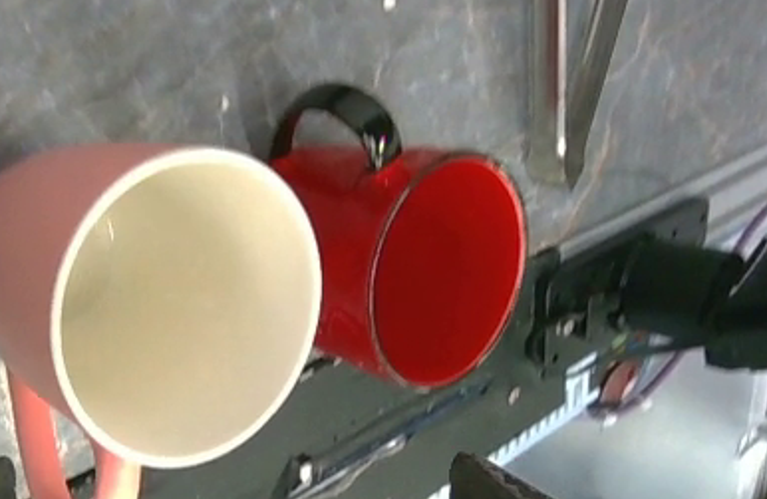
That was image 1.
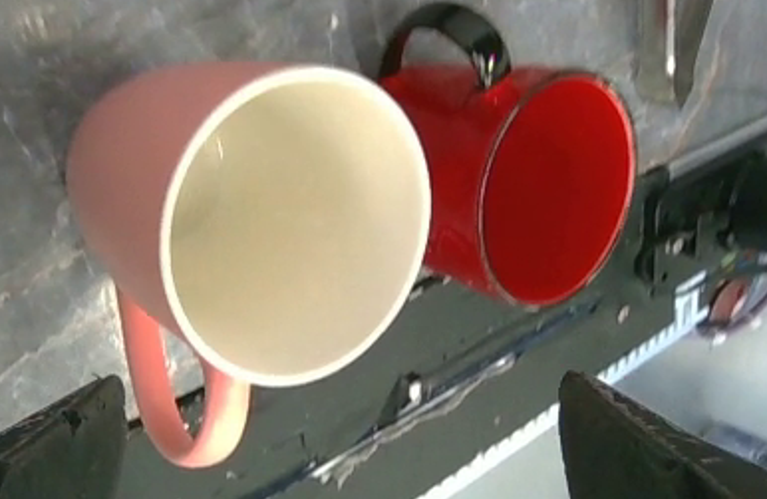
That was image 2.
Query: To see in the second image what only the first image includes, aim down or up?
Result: Up
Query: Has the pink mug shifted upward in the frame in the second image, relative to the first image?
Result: Yes
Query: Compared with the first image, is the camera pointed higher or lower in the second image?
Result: Lower
